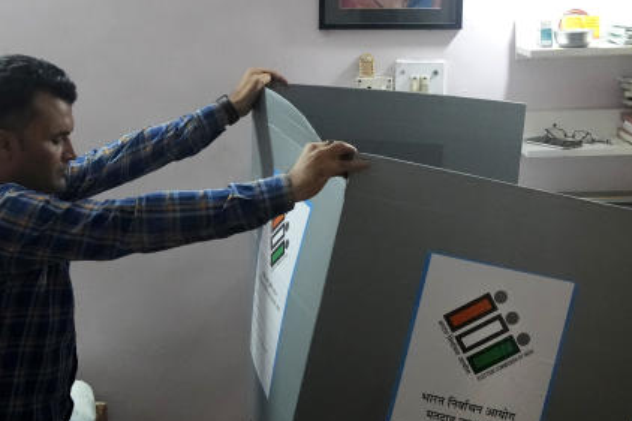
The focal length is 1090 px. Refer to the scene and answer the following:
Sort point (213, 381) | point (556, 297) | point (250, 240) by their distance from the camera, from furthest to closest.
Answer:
1. point (213, 381)
2. point (250, 240)
3. point (556, 297)

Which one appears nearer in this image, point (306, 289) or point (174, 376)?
point (306, 289)

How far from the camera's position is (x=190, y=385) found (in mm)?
2835

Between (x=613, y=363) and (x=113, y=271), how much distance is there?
1510 millimetres

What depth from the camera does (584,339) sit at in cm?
160

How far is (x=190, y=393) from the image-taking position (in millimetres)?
2839

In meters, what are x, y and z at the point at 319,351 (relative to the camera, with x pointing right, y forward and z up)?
(0.01, 1.60, -0.21)

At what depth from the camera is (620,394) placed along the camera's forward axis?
1.62 meters

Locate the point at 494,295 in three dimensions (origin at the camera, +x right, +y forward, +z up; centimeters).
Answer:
(26, 158, -12)

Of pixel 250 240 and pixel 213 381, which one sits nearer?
pixel 250 240

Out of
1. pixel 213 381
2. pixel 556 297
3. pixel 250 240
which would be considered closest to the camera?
pixel 556 297

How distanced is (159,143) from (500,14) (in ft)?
3.05

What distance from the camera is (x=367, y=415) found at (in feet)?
5.40

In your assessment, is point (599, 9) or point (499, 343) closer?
point (499, 343)

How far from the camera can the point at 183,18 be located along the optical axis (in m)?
2.68

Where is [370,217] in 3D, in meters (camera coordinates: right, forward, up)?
(0.08, 1.55, -0.01)

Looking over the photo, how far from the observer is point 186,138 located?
2232 millimetres

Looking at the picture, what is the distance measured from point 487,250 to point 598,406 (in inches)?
12.1

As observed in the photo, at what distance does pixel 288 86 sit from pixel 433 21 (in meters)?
0.61

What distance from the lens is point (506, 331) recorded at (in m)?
1.60

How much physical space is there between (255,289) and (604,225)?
0.83 meters

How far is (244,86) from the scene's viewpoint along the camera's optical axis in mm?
2203
